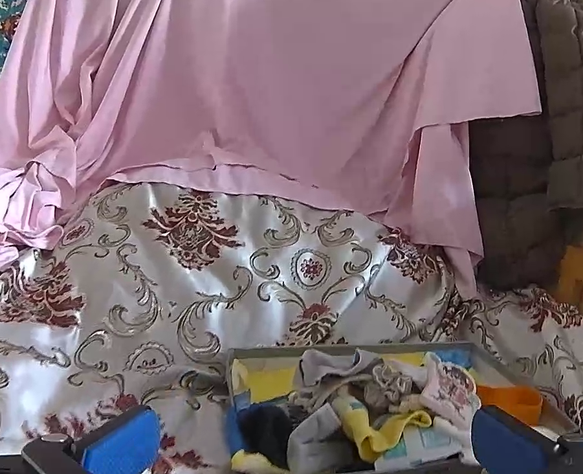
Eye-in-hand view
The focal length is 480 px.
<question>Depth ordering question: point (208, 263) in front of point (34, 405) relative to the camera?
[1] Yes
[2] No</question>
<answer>2</answer>
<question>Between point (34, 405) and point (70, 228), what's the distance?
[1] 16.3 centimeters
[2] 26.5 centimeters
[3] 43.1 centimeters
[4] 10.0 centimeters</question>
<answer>3</answer>
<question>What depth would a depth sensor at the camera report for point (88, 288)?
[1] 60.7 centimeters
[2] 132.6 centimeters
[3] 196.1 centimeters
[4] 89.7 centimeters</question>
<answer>1</answer>
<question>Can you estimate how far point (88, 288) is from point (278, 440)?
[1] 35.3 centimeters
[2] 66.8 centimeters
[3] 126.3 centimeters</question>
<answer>1</answer>
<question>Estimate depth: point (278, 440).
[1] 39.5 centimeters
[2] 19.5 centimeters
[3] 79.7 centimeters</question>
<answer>1</answer>
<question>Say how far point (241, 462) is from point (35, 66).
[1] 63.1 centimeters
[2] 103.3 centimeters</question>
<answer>2</answer>
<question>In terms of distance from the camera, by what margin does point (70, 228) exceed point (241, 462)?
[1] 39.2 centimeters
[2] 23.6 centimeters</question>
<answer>1</answer>
